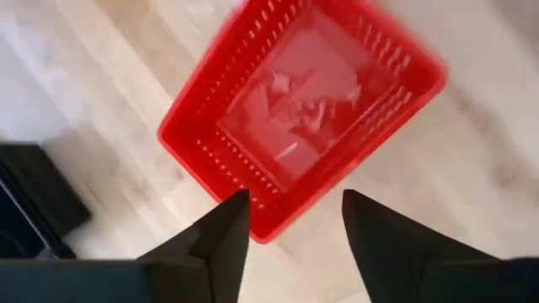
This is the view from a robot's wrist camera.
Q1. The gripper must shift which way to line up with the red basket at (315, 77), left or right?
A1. right

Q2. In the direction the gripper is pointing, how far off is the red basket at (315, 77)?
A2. ~0.126 m

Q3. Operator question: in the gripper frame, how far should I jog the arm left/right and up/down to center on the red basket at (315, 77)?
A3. 0.024 m to the right / 0.039 m up

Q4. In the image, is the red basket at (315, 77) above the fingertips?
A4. yes

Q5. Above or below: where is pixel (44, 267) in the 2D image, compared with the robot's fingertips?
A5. below

